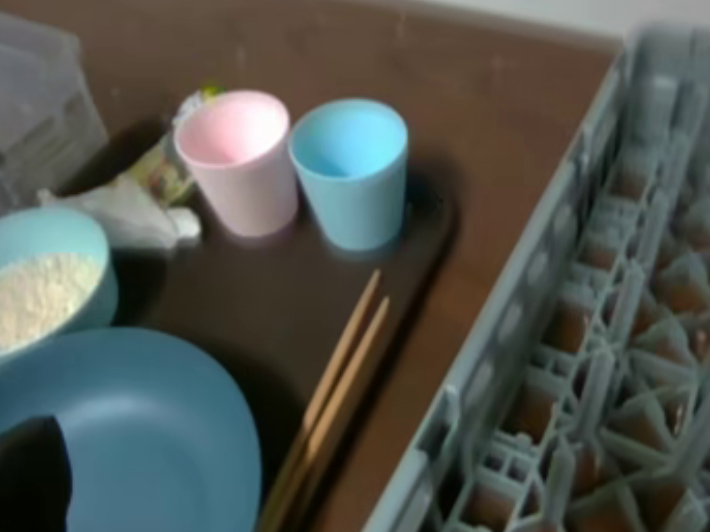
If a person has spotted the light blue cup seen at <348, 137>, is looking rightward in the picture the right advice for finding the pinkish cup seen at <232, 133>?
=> no
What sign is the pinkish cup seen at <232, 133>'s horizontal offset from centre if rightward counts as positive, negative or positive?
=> negative
